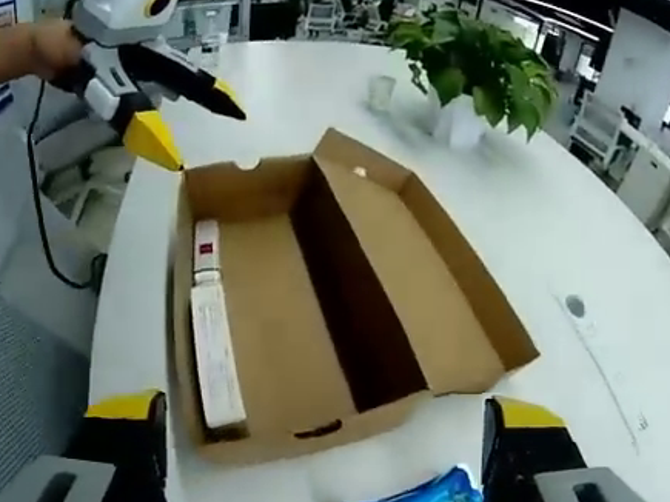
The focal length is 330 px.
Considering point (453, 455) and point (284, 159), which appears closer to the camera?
point (453, 455)

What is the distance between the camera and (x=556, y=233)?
1.611 feet

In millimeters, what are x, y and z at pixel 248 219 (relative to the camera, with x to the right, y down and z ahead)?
(-109, -40, 402)

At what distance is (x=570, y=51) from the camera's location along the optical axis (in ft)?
12.024

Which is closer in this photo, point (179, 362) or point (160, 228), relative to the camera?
point (179, 362)

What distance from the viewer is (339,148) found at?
38.3 cm

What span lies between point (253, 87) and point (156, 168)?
0.446m

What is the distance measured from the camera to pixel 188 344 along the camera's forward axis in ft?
0.704

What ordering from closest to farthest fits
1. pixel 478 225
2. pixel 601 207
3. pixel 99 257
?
pixel 99 257 < pixel 478 225 < pixel 601 207

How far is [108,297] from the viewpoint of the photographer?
29.6 centimetres

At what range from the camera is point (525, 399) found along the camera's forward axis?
0.898 feet

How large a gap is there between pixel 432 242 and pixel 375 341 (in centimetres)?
18.6

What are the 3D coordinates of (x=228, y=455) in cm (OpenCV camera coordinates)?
(-6.6, 13.1, 17.1)

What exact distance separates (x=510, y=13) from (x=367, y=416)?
22.168ft

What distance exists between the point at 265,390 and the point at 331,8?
203.81 inches

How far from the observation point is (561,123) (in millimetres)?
3045

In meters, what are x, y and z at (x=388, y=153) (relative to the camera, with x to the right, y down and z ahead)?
(0.102, -0.183, 0.589)

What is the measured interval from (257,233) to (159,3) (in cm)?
28.1

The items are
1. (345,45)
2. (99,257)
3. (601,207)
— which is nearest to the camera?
(99,257)

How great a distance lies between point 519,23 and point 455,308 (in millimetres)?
6538

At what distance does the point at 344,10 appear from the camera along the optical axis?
418.7 centimetres

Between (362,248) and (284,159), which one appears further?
(284,159)

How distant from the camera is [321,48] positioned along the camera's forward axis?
128.6 centimetres
